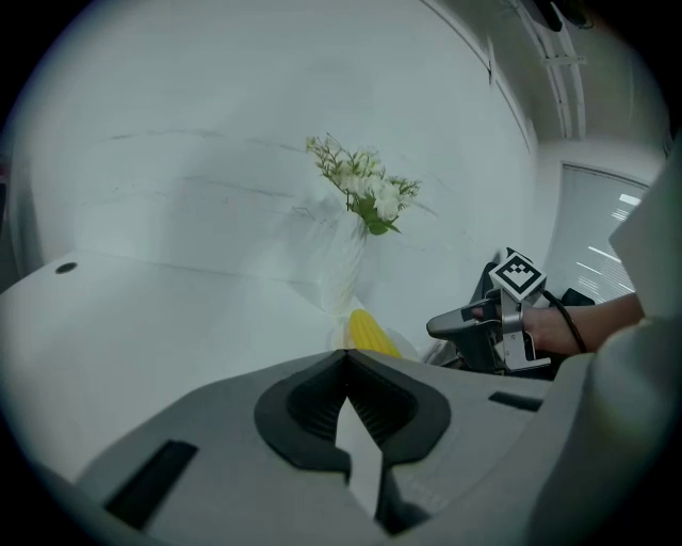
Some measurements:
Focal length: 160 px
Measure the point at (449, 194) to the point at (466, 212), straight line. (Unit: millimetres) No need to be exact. 166 mm
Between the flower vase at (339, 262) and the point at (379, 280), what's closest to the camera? the flower vase at (339, 262)
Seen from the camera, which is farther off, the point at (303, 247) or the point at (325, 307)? the point at (303, 247)
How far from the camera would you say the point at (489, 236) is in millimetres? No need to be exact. 763 mm
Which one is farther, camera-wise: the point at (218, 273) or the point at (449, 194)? the point at (449, 194)
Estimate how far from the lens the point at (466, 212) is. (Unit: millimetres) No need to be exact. 601 mm
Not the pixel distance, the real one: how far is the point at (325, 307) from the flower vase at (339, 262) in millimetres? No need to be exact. 107 mm
